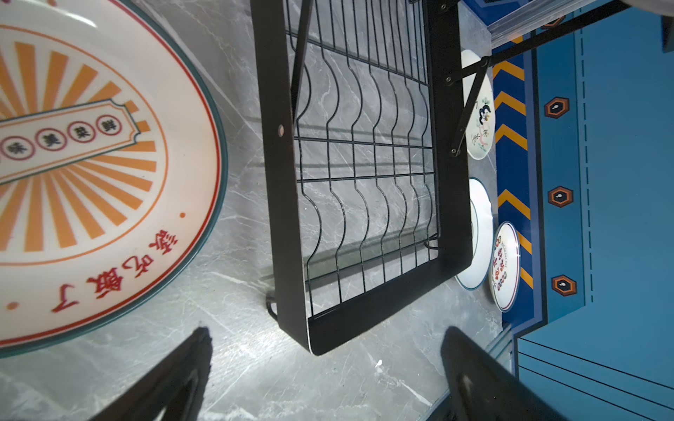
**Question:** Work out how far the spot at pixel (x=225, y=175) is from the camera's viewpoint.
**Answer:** The camera sees the spot at pixel (x=225, y=175) at a depth of 0.181 m.

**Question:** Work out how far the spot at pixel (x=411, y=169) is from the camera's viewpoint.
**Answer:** The camera sees the spot at pixel (x=411, y=169) at a depth of 0.367 m.

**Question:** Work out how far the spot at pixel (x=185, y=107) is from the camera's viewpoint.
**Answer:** The camera sees the spot at pixel (x=185, y=107) at a depth of 0.175 m.

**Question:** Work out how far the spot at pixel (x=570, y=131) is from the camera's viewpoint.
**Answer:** The camera sees the spot at pixel (x=570, y=131) at a depth of 0.537 m.

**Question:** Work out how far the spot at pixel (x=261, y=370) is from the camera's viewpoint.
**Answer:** The camera sees the spot at pixel (x=261, y=370) at a depth of 0.220 m.

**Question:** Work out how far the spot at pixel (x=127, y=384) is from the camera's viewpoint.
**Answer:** The camera sees the spot at pixel (x=127, y=384) at a depth of 0.163 m.

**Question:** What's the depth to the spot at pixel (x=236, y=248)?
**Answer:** Along the camera's viewing axis, the spot at pixel (x=236, y=248) is 0.208 m out.

